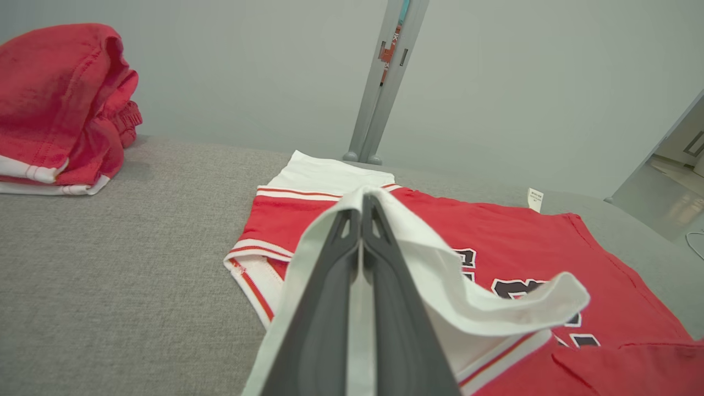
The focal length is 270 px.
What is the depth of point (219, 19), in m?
0.48
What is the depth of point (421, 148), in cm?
71.8
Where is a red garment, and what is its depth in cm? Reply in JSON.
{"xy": [69, 114], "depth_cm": 19.0}
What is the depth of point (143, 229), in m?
0.19
